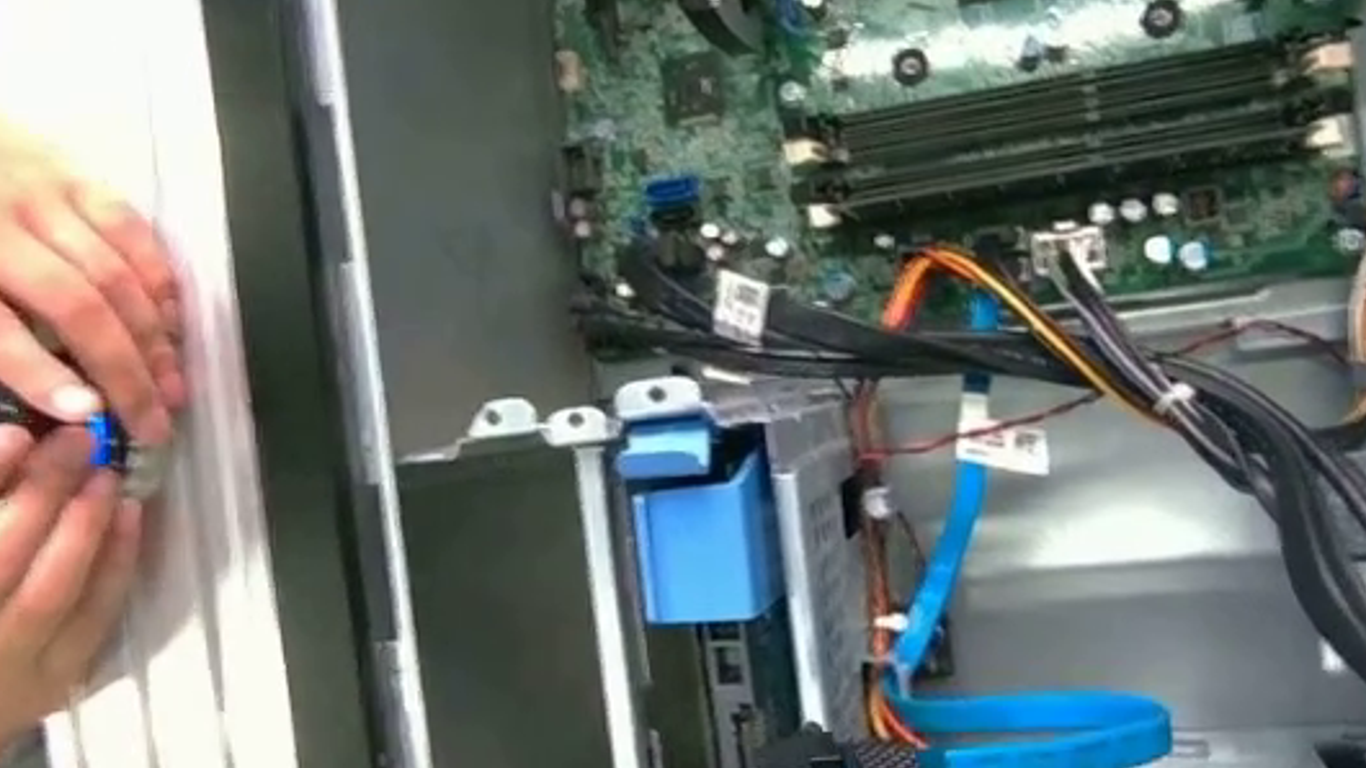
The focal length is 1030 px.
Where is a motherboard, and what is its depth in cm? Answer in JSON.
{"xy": [1003, 9], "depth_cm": 31.4}
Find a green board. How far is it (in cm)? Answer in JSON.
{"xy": [658, 104], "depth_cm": 34.3}
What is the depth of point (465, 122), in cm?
28.2
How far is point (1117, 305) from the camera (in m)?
0.313
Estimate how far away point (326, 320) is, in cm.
20.2
